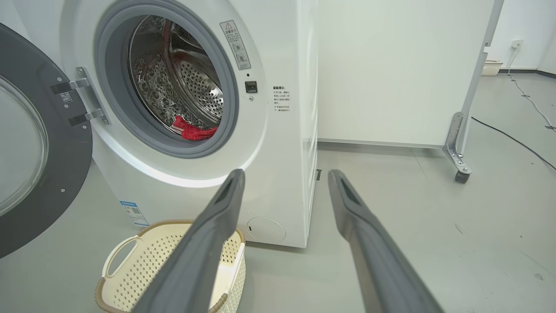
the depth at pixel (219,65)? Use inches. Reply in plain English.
Along the camera's viewing axis, pixel (219,65) is 14.5 inches out.
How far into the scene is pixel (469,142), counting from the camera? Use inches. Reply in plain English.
From the viewpoint of this photo, pixel (469,142) is 41.0 inches away.
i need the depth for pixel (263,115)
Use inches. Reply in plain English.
Relative to the camera, pixel (263,115) sits at a depth of 16.0 inches.
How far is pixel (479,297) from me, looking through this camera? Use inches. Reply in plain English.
Relative to the camera, pixel (479,297) sits at a depth of 17.9 inches.
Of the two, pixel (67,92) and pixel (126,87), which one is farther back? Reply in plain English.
From the camera's viewpoint, the farther of pixel (67,92) and pixel (126,87) is pixel (126,87).
